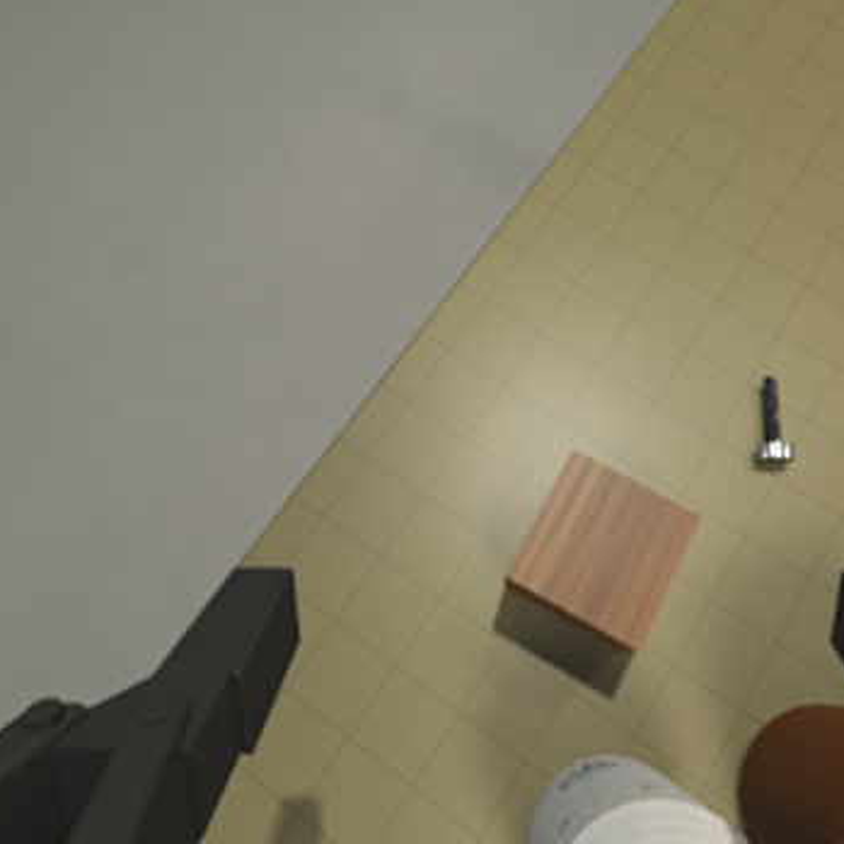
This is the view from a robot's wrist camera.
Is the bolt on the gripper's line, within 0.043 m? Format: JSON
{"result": false}
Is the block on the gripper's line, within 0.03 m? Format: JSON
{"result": false}
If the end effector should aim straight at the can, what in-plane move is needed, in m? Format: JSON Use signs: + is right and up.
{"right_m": 0.077, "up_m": -0.084}
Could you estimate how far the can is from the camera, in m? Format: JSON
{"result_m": 0.205}
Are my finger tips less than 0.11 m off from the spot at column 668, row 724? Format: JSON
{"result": false}
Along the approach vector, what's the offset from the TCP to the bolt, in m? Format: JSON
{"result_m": 0.164}
